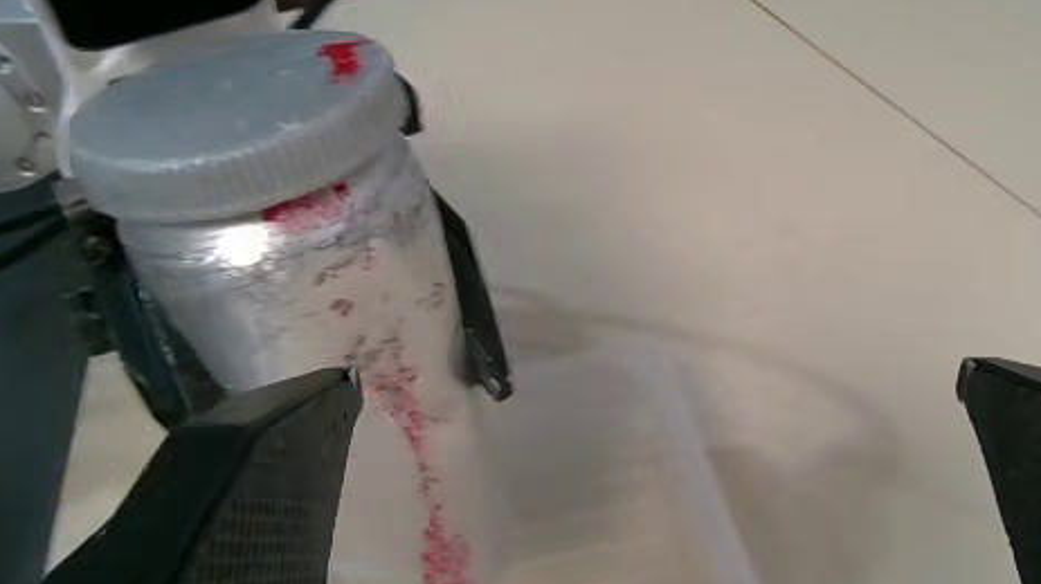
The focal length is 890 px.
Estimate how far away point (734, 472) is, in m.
0.295
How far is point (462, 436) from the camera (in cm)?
18.0
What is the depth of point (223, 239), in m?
0.135
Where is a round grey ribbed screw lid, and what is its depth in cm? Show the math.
Position in the image: (232, 129)
Edge pixels: (82, 184), (393, 72)
Apparent span = √((393 - 82)² + (184 - 72)²) = 331 px
Actual span ≈ 5.0 cm
Depth = focal length × actual span / apparent span = 890 × 5.0 / 331 = 13.4 cm
